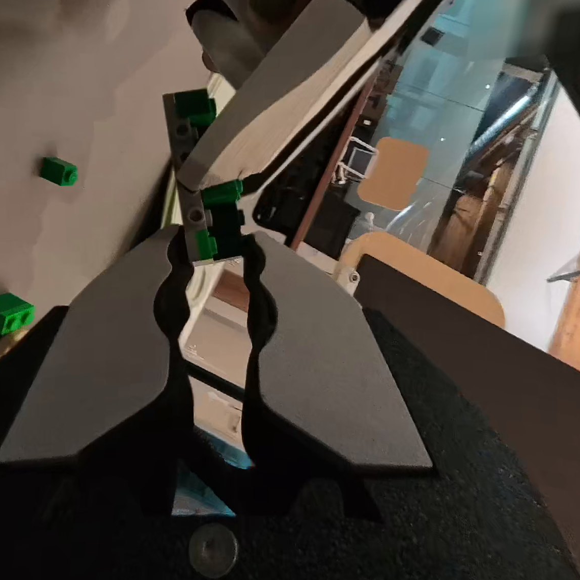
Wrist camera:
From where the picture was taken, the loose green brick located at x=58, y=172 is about 138 mm away.
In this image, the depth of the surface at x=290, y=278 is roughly 105 mm.
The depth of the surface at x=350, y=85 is 139 mm.
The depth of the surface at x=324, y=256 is 4186 mm.
